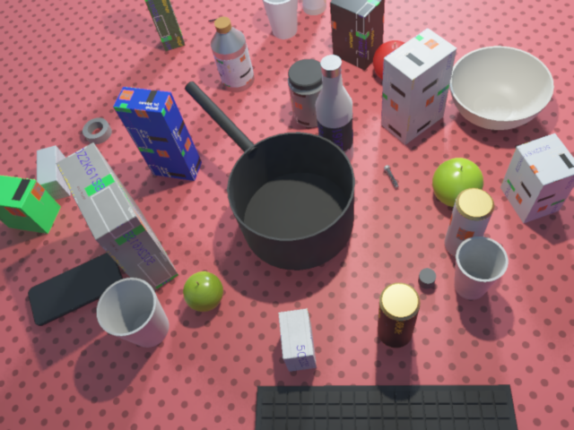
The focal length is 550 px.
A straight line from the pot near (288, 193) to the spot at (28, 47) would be 747 millimeters long.
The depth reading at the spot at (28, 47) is 1258 millimeters.
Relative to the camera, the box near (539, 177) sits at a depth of 801 millimeters.
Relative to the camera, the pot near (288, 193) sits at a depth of 973 millimeters.
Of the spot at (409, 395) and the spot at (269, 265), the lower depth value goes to the spot at (409, 395).
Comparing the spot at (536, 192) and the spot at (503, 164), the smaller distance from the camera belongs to the spot at (536, 192).
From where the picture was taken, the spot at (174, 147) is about 928 millimeters away.
